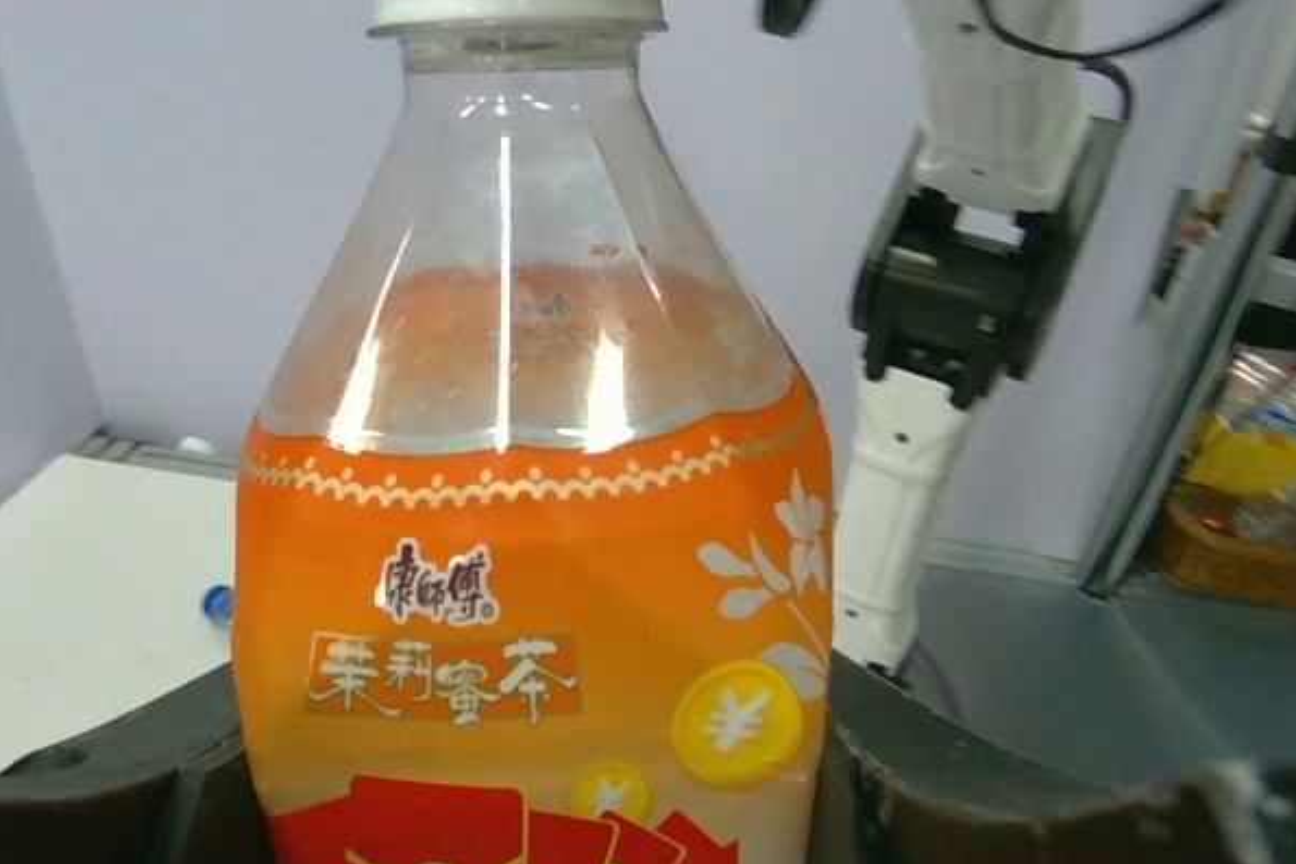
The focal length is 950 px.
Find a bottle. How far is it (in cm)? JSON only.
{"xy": [532, 603], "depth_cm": 7.9}
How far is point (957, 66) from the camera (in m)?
0.35
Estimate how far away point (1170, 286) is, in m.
0.75
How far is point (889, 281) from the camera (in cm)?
47.0
